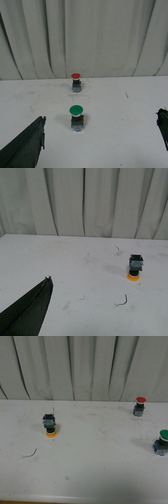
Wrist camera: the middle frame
**Question:** to reach the yellow button at 135,267 do the jaws go right? Return a boolean.
**Answer:** True

**Question:** Going 38cm along the direction the fingers point: short of the yellow button at 135,267 still? Return a boolean.
**Answer:** False

